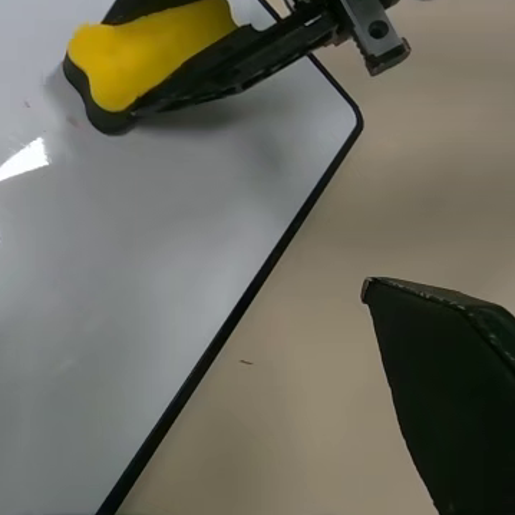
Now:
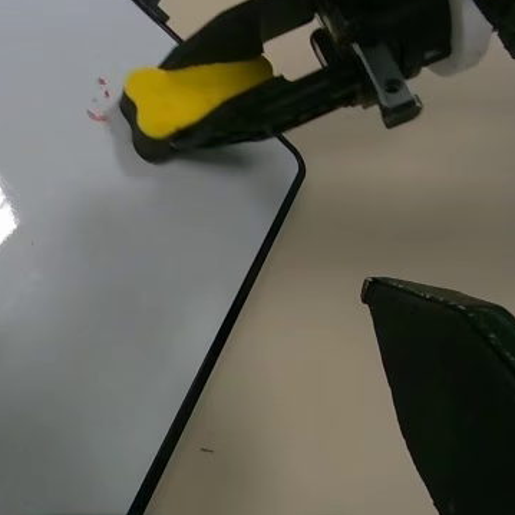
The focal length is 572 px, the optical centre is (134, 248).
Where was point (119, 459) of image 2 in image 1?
[129, 337]
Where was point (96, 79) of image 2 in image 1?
hidden
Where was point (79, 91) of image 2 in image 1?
hidden
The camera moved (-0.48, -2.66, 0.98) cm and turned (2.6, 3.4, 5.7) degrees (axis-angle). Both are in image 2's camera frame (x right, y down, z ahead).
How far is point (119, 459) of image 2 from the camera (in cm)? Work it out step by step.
In image 1: (129, 337)
Lens distortion: small
Corrected for the turn = (129, 337) rotated by (-2.6, -3.4, -5.7) degrees = (105, 366)
Disparity in y = 366 − 459 = -93 px
Pixels from centre = 366 − 248 = 118 px
Depth = (focal length × move down − pixels from centre × move ahead) ÷ disparity = (572 × (-2.66) − 118 × 0.98) ÷ (-93) = (-1521.52 − 115.64) ÷ (-93) = -1637.16 ÷ (-93) = 17.6 cm
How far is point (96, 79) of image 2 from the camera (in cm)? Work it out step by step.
In image 1: hidden, so can't triangulate
Estimated depth ≈ 24.1 cm
